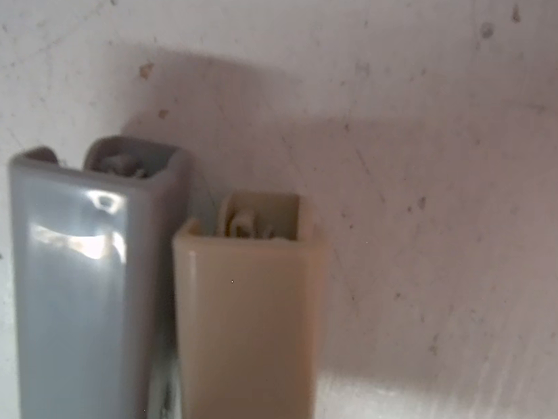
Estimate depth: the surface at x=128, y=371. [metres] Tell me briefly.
Roughly 0.089 m.
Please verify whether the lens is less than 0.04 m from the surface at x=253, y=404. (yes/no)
No.
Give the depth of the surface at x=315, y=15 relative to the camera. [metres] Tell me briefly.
0.102 m or so.
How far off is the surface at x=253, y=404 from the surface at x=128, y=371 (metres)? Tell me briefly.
I'd say 0.026 m.
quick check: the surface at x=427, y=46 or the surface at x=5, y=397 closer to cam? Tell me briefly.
The surface at x=427, y=46, I think.
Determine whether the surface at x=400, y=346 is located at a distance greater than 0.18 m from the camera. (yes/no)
No.
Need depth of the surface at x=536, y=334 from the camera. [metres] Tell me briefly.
About 0.114 m.
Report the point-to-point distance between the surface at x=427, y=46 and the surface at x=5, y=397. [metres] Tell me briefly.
Roughly 0.143 m in a straight line.
